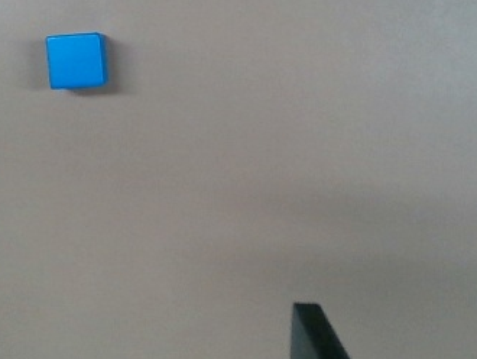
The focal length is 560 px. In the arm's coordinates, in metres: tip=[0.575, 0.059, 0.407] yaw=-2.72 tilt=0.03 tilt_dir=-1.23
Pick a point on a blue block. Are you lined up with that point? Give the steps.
Blue block: at (77, 65)
Going straight down, the gripper lands at: (154, 136)
Gap right in the image ≈ -0.069 m
Gap up in the image ≈ 0.073 m
Image right, in the arm's axes = (cos(yaw), sin(yaw)) = (cos(-2.72), sin(-2.72)) = (-0.912, -0.409)
Image up, in the arm's axes = (-sin(yaw), cos(yaw)) = (0.409, -0.912)
Move = gap right × image right + gap up × image up = -0.069 × (-0.912, -0.409) + 0.073 × (0.409, -0.912) = (0.093, -0.038) m
Target = tip + move = (0.575, 0.059) + (0.093, -0.038) = (0.668, 0.021) m
Length of the move = √(0.093² + (-0.038)²) = 0.100 m
Lined up (within 0.02 m)? 0.100 ≥ 0.02, so no
